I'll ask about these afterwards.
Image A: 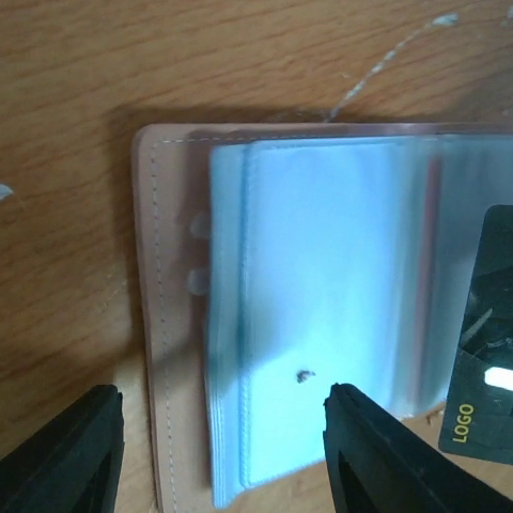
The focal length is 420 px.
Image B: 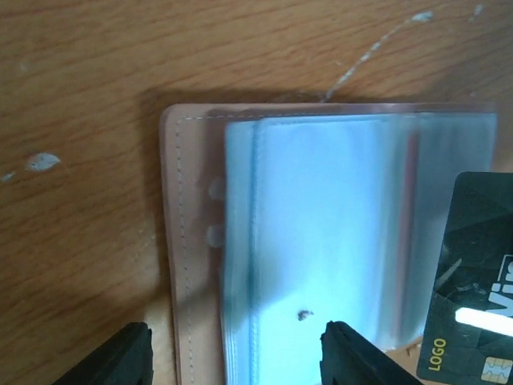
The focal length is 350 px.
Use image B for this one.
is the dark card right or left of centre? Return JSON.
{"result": "right"}

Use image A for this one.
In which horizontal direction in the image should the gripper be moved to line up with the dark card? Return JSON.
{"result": "right"}

